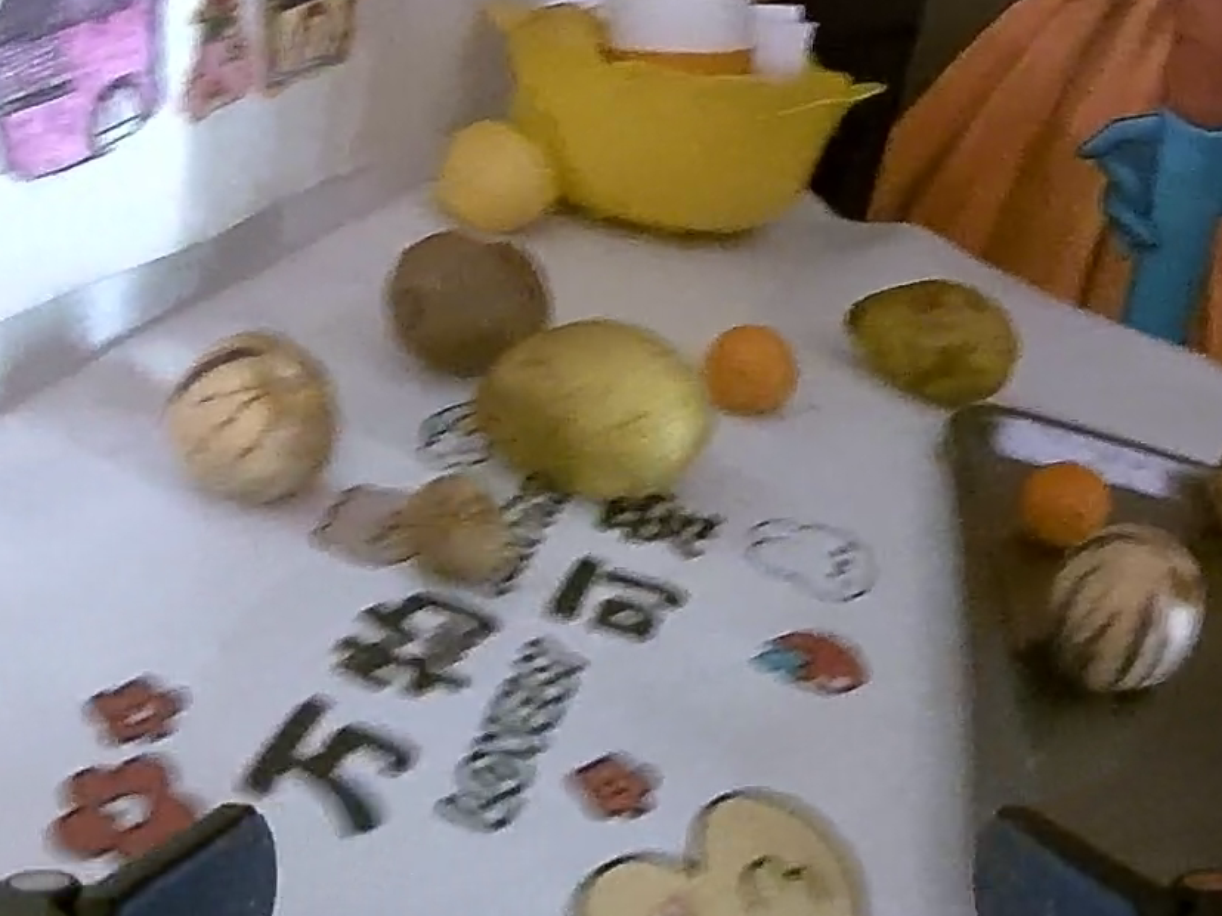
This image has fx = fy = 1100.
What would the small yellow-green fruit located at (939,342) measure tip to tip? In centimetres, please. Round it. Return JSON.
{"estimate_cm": 7}
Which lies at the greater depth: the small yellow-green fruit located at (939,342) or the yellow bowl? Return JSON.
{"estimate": "yellow bowl"}
